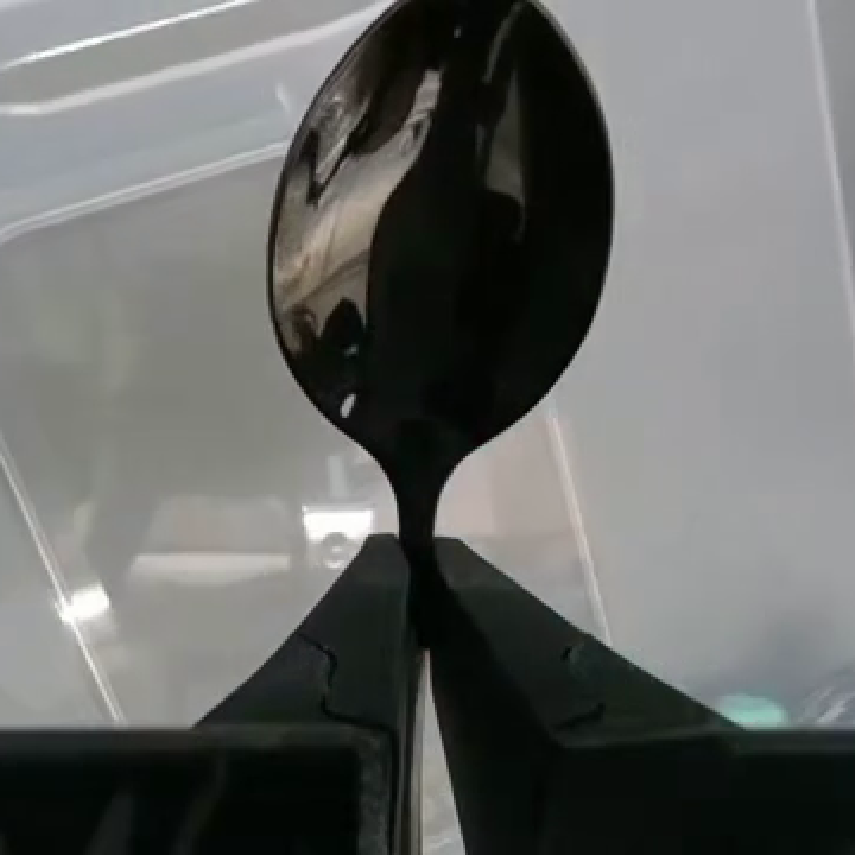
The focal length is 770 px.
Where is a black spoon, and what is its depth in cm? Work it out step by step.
Position in the image: (442, 224)
Edge pixels: (289, 158), (573, 353)
Apparent span = √((573 − 289)² + (353 − 158)²) = 345 px
Physical span ≈ 4.1 cm
Distance from the camera = focal length × physical span ÷ apparent span = 770 × 4.1 ÷ 345 = 9.2 cm
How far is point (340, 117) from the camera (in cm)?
8.7
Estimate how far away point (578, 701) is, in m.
0.06
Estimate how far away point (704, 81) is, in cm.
17.1
